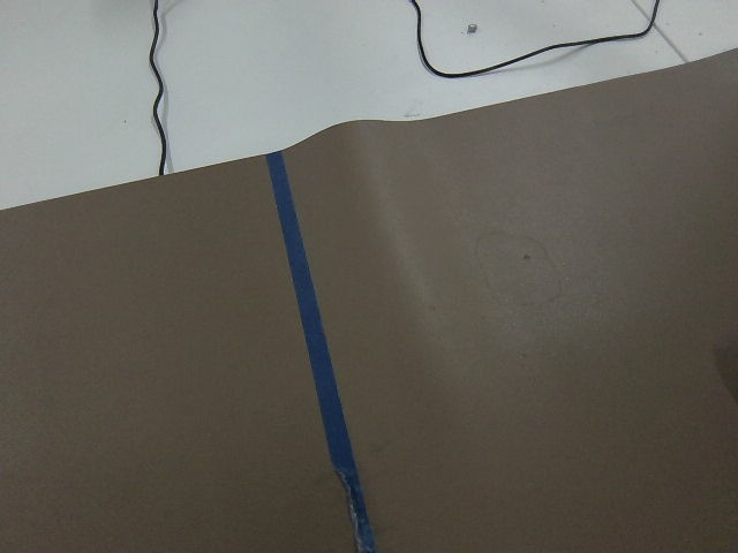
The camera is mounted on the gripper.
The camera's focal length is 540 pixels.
Question: Estimate the distance from the camera to the point at (649, 508). I need it in inches.
Answer: 8.8

Question: distance camera the point at (311, 277)
I need it in inches.
Answer: 11.4

Question: Need depth of the point at (318, 106) from the camera. I need it in inches.
Answer: 20.0

Question: How far is the point at (318, 343) from the point at (420, 451) in inches?
Answer: 2.8

